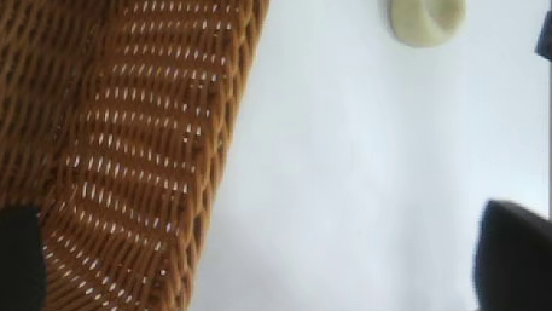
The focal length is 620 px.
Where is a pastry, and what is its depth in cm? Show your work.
Position in the image: (428, 6)
Edge pixels: (388, 7), (465, 7)
Span in the image = 465 − 388 = 77 px
True span ≈ 5.8 cm
Distance = focal length × true span ÷ span in the image = 620 × 5.8 ÷ 77 = 46.7 cm
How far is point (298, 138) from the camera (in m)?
0.419
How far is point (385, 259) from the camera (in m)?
0.498
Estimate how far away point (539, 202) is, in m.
0.680
